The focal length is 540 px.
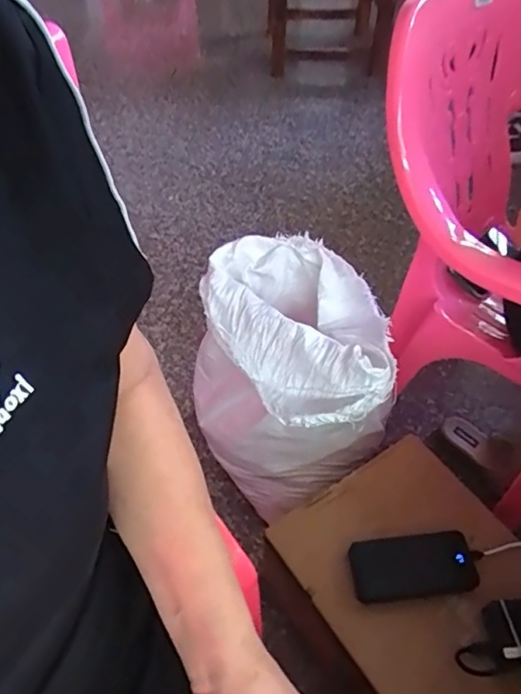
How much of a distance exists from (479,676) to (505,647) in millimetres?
46

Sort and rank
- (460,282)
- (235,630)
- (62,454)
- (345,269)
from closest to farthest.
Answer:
(62,454) < (235,630) < (345,269) < (460,282)

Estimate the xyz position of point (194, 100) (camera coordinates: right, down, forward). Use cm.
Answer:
(-23.5, -88.7, 195.4)

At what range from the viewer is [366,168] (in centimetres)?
163.1

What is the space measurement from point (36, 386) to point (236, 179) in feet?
4.851

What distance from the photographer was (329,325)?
2.821 ft

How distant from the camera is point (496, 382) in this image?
1087 millimetres

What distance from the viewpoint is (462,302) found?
89.6 cm

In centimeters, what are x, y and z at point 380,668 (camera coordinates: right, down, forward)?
(14.3, 38.4, 65.4)

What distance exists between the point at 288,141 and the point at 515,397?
107.4 cm

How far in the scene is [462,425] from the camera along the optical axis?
1040 mm

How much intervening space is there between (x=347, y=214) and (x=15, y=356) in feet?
4.536

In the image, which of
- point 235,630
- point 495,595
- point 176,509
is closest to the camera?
point 235,630

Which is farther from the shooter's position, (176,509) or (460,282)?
(460,282)

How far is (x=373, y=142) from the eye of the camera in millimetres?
1736

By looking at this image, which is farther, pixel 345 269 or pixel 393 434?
pixel 393 434

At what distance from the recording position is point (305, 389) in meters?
0.773

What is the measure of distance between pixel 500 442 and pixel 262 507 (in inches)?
17.80

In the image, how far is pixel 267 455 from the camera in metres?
0.868

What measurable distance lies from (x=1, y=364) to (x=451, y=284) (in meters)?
0.810

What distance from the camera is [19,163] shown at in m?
0.207

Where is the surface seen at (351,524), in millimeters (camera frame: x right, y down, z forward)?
(123, 240, 738)

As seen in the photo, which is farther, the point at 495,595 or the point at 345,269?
the point at 345,269
